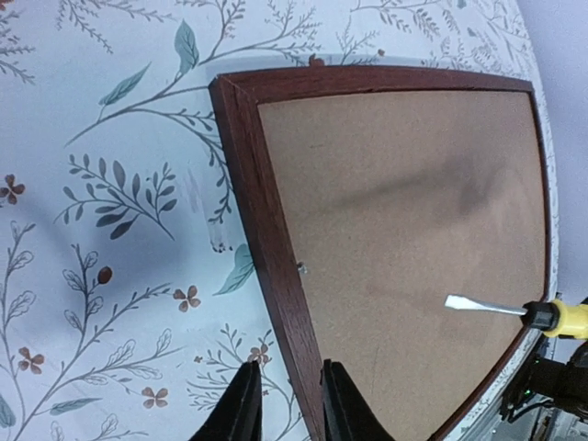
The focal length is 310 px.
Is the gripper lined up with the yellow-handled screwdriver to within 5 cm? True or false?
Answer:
False.
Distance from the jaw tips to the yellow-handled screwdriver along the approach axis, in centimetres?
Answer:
1.7
